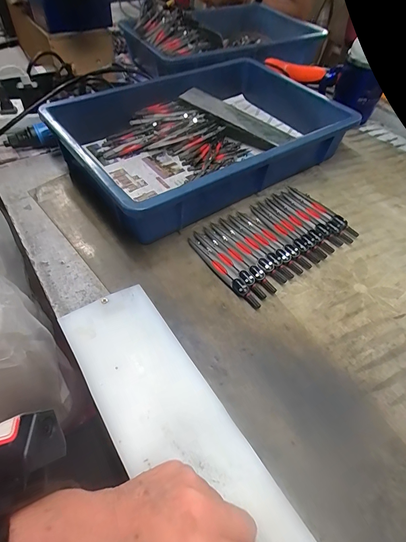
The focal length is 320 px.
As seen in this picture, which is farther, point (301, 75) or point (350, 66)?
point (301, 75)

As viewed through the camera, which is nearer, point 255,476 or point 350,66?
point 255,476

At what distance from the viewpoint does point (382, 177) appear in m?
0.55

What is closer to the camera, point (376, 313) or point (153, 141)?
point (376, 313)

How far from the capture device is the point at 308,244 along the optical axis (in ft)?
1.40

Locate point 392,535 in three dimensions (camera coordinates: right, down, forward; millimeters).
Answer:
(144, 202, 245)

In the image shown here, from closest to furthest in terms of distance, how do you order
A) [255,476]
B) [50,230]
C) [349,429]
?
[255,476] < [349,429] < [50,230]

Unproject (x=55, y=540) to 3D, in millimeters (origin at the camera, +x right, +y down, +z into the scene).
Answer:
(-76, 140, 167)

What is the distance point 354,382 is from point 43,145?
0.57 m

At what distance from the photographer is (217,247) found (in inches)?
16.36

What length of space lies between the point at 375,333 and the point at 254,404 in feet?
0.54

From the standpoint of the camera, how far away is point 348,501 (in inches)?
10.14

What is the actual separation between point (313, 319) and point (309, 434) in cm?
12.4

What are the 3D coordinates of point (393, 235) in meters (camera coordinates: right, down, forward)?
(0.275, -0.051, 0.464)

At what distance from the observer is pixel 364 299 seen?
388mm

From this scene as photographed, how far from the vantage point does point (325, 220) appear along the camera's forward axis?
45.8 centimetres

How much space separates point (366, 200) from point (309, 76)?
42.9 cm

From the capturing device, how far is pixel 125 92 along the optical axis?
547 millimetres

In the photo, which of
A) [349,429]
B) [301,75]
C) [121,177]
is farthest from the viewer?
[301,75]

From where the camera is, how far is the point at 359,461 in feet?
0.91

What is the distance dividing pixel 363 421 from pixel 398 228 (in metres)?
0.30

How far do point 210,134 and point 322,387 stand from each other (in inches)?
17.21

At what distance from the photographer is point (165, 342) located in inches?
12.93
